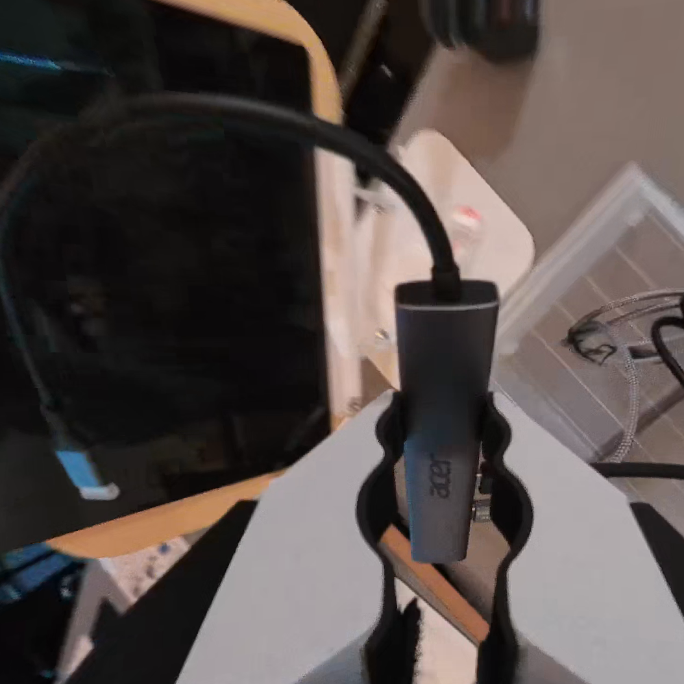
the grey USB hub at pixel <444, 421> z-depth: 5in
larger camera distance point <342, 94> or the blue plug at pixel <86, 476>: Point <342, 94>
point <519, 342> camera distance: 20in
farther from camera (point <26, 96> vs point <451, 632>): Point <451, 632>
